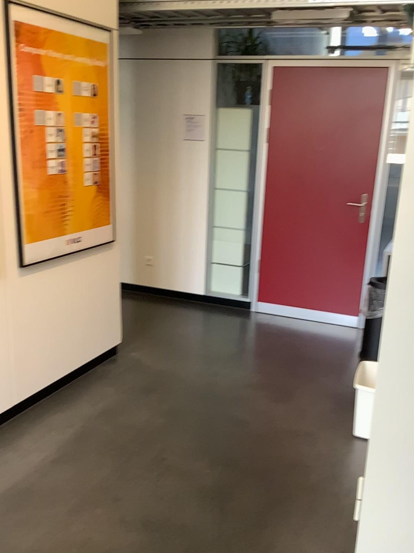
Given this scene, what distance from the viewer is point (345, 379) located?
3.96 metres

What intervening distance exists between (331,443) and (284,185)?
2502mm

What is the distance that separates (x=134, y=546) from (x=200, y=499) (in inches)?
16.2

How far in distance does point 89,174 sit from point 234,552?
2.34 m

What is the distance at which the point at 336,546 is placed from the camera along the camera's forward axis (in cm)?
235

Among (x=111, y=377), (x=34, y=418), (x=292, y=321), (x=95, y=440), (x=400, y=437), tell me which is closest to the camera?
(x=400, y=437)

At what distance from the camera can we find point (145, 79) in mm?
5016

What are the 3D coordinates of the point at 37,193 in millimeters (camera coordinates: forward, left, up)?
(3231, 915, 446)

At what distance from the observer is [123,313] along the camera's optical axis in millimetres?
4820

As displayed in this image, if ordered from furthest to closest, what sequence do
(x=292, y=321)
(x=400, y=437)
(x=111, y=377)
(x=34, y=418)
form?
(x=292, y=321) > (x=111, y=377) > (x=34, y=418) > (x=400, y=437)

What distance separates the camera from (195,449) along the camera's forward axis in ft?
9.98

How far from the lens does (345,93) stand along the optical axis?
15.7ft

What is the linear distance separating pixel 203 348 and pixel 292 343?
2.38 ft

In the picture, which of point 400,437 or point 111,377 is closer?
point 400,437

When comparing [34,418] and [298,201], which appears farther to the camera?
[298,201]

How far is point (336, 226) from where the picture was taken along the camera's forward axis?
4.94m

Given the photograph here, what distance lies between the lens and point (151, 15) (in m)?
4.55

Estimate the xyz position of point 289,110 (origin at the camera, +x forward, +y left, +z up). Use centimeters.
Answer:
(493, -69, 138)

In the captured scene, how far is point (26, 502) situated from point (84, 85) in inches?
90.5

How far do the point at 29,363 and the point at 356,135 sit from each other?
310cm

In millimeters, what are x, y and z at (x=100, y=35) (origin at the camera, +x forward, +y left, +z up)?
(3613, 633, 1441)

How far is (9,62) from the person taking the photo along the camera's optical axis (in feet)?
9.60
